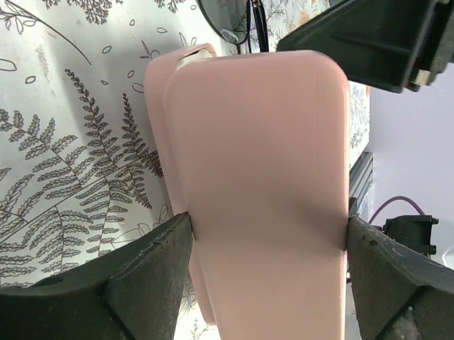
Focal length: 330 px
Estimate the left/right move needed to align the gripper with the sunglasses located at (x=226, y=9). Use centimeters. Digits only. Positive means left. 3.0
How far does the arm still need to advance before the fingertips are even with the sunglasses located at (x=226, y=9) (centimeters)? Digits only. 15.3
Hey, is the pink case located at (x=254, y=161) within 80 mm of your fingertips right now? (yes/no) Yes
